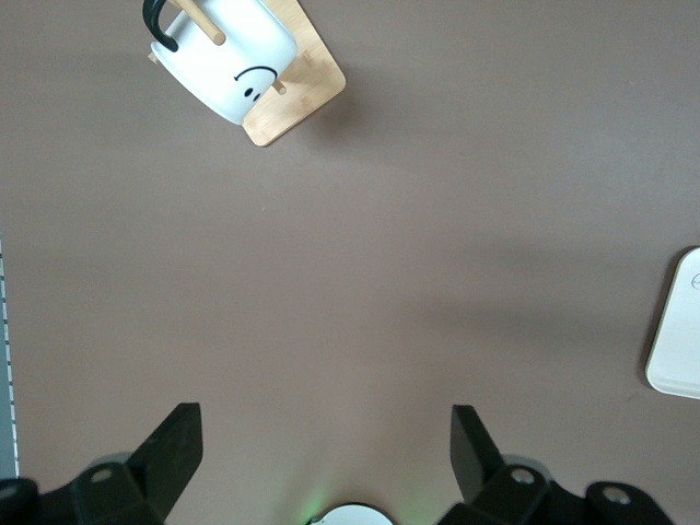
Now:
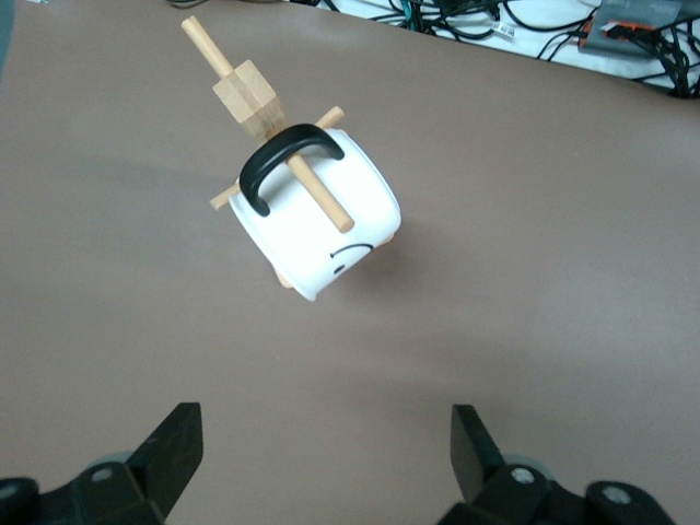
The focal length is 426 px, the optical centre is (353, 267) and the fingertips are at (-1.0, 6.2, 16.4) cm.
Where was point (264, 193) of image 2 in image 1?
[172, 32]
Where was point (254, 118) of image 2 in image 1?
out of view
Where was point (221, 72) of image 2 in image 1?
out of view
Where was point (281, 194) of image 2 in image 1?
[185, 30]
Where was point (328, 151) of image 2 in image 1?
out of view
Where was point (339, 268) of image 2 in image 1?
[248, 91]
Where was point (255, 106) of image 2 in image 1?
out of view
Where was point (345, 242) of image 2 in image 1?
[244, 65]
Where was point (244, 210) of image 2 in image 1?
[160, 50]
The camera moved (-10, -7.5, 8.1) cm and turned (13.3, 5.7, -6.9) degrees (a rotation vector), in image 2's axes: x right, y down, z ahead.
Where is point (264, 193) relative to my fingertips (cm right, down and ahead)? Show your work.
In image 1: (172, 32)
Lens distortion: small
Corrected for the turn = (172, 32) rotated by (-13.3, -5.7, 6.9) degrees = (163, 121)
Disparity in x = 163 - 264 = -101 px
Pixels from centre = 163 - 353 = -190 px
Depth = (focal length × move right - pixels from centre × move ahead) / disparity = (426 × (-10) - (-190) × 8.1) / (-101) = (-4260 - (-1539)) / (-101) = -2721 / (-101) = 26.9 cm
Right of the camera = (x - centre x) × depth / focal length = (264 - 353) × 26.9 / 426 = -5.6 cm
Down from the camera = (y - centre y) × depth / focal length = (193 - 267) × 26.9 / 426 = -4.7 cm
From the fingertips = (right, down, depth) - fingertips = (-5.6, -4.7, 26.9) - (-1.0, 6.2, 16.4) = (-4.6, -10.9, 10.5) cm
Between the fingers? no
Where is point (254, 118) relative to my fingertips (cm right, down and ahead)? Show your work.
In image 1: out of view, so can't triangulate
Depth by eye ≈ 22.2 cm
Right of the camera = (x - centre x) × depth / focal length = (254 - 353) × 22.2 / 426 = -5.2 cm
Down from the camera = (y - centre y) × depth / focal length = (118 - 267) × 22.2 / 426 = -7.8 cm
From the fingertips = (right, down, depth) - fingertips = (-5.2, -7.8, 22.2) - (-1.0, 6.2, 16.4) = (-4.2, -14.0, 5.8) cm
Between the fingers? no
